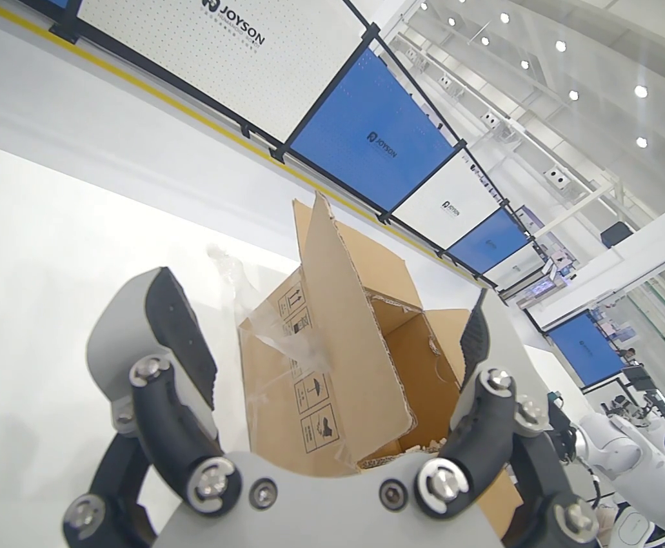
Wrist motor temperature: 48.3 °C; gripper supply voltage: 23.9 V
(1) Point [384, 107] and point [557, 329]: which of them is farther from the lens?
Solution: point [557, 329]
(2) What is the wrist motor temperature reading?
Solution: 48.3 °C
(3) I need to know: is the box at [327, 374] over 62cm from the camera? True or false?
Solution: false
(4) Which one's nearer, point [345, 29] or point [324, 391]?
Solution: point [324, 391]
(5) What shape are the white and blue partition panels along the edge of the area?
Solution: Rectangular
(6) Is the distance from the camera to point [471, 14] smaller than the distance from the camera to point [325, 176]? True or false?
Solution: false
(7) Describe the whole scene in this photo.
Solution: A two-fingered gripper with grey and black parts reaches toward an open cardboard box on a white surface. Behind it, a row of white and blue panels, some with the JOYSON logo, runs alongside a yellow line. The large bright room has ceiling lights, and white robotic equipment is visible at the right.
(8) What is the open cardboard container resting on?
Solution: It is resting on a plain white surface.
